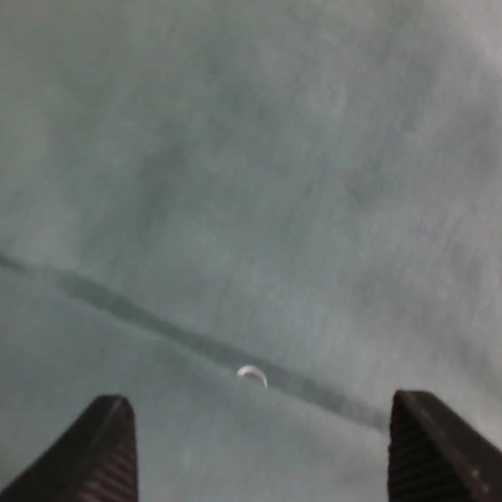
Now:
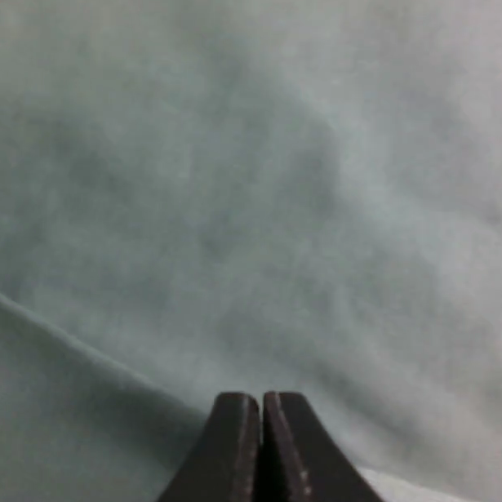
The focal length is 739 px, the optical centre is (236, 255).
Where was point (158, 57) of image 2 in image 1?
out of view
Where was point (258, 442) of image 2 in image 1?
on the gripper
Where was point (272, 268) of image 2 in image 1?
[421, 227]
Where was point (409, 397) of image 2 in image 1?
out of view
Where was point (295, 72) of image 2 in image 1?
[472, 18]
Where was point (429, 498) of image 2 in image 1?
out of view
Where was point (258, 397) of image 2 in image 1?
[389, 363]
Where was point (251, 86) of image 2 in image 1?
[422, 27]
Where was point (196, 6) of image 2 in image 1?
out of view
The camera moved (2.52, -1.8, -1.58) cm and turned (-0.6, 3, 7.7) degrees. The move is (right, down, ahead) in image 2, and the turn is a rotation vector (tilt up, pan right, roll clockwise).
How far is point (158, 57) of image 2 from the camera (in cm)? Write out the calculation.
Same point in image 1: out of view, so can't triangulate
Estimated depth ≈ 20.5 cm
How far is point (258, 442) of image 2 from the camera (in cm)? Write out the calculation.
Same point in image 1: it moves with the camera, so can't triangulate
Estimated depth ≈ 9.9 cm
